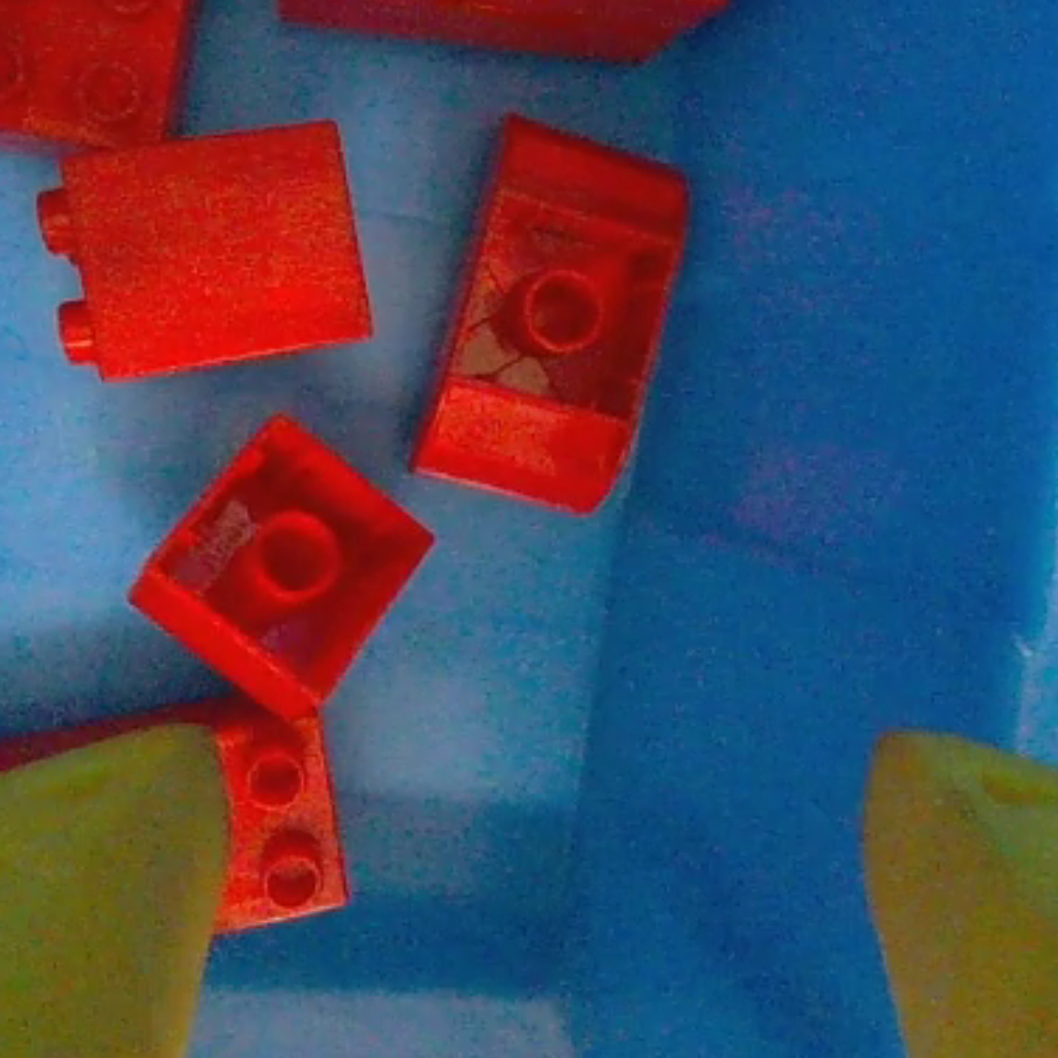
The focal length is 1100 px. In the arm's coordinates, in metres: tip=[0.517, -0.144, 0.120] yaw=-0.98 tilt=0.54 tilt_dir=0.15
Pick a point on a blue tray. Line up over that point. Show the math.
Blue tray: at (893, 277)
Going straight down, the gripper lands at: (399, 591)
Gap right in the image ≈ 0.045 m
Gap up in the image ≈ 0.048 m
Image right, in the arm's axes = (cos(yaw), sin(yaw)) = (cos(-0.98), sin(-0.98)) = (0.557, -0.830)
Image up, in the arm's axes = (-sin(yaw), cos(yaw)) = (0.830, 0.557)
Move = gap right × image right + gap up × image up = 0.045 × (0.557, -0.830) + 0.048 × (0.830, 0.557) = (0.065, -0.011) m
New position = tip + move = (0.517, -0.144) + (0.065, -0.011) = (0.582, -0.155) m
Distance to move = √(0.065² + (-0.011)²) = 0.066 m
Lined up before moving (within 0.02 m)? 0.066 ≥ 0.02, so no
